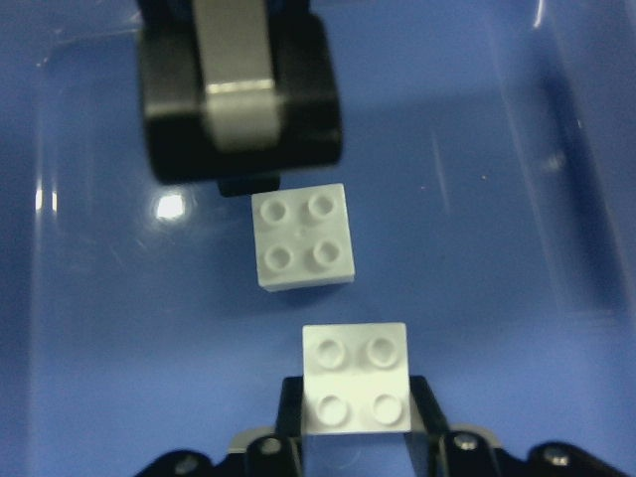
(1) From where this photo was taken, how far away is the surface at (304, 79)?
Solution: around 61 mm
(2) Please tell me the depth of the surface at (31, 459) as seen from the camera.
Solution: around 162 mm
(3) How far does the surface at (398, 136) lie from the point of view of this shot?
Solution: around 181 mm
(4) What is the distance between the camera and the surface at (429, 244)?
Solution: around 171 mm
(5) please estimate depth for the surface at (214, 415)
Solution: around 162 mm
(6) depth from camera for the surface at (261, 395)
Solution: around 163 mm
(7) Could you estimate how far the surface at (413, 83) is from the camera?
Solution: around 185 mm
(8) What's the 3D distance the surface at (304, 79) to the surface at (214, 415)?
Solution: around 136 mm
